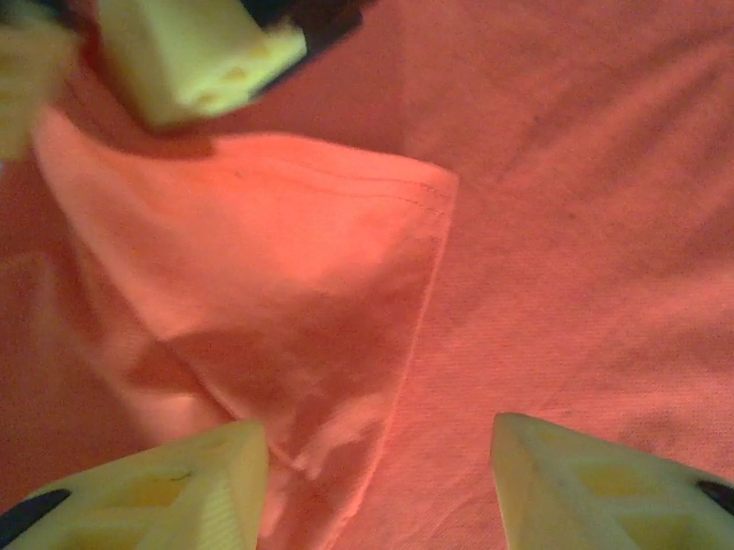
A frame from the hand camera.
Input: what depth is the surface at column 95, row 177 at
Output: 0.193 metres
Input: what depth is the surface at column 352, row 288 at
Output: 0.183 metres
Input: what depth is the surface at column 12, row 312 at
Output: 0.183 metres
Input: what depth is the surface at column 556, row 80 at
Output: 0.197 metres
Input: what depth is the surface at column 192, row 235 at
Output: 0.189 metres
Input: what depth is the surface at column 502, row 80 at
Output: 0.197 metres
